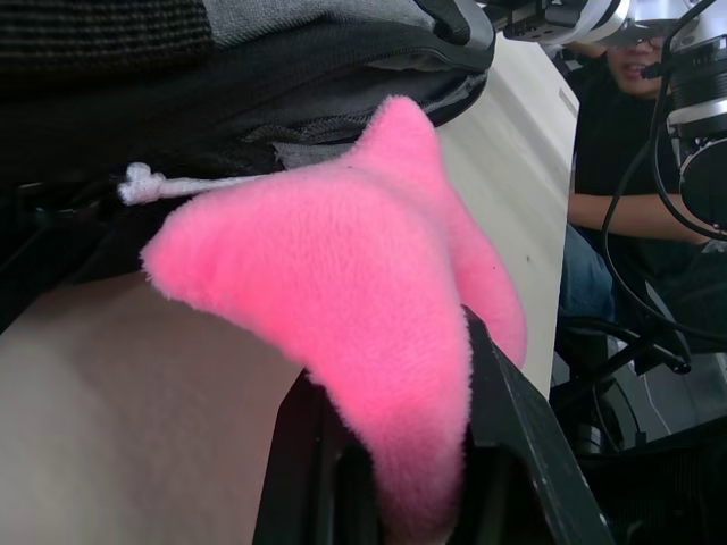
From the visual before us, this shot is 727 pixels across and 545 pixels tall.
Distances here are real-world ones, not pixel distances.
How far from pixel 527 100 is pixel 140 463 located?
46.1cm

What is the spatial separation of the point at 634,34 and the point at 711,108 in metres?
0.074

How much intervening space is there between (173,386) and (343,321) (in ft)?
0.228

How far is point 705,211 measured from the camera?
330 mm

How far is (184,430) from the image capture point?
0.105 m

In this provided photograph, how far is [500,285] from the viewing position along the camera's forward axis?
11.2cm

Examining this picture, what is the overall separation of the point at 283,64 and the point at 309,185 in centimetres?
5.1

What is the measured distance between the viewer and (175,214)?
70 mm

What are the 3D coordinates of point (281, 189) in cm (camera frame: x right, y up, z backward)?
(-1.2, 1.2, -6.4)

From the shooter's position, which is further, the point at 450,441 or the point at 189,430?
the point at 189,430

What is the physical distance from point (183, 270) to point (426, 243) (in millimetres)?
36

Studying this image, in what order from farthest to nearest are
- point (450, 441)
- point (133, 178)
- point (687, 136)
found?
point (687, 136)
point (133, 178)
point (450, 441)

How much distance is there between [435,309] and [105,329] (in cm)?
8.2

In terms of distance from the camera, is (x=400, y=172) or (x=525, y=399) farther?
(x=400, y=172)

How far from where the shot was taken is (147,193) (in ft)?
0.287

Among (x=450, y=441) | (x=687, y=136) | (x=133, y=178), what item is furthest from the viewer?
(x=687, y=136)

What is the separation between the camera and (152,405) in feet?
0.341

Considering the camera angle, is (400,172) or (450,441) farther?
(400,172)

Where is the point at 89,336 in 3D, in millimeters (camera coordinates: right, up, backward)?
(-62, -15, -99)

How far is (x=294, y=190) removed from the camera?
64 mm

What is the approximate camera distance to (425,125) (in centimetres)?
11.5

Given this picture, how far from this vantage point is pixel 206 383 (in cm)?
10.9

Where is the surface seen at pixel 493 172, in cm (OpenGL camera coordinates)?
(9.4, 7.1, -32.0)
